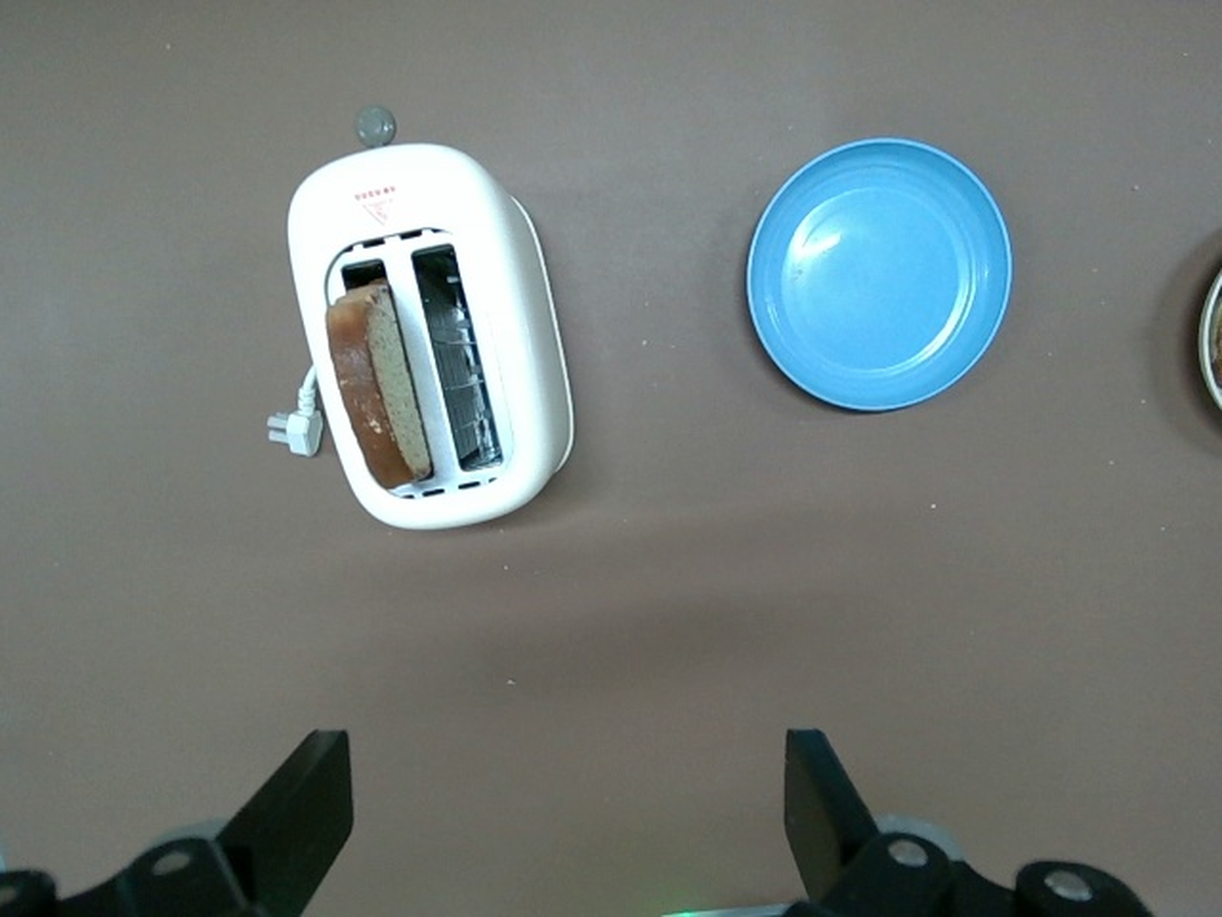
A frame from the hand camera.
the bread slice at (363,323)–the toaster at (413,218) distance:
8 centimetres
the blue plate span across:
20 centimetres
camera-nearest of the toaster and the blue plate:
the toaster
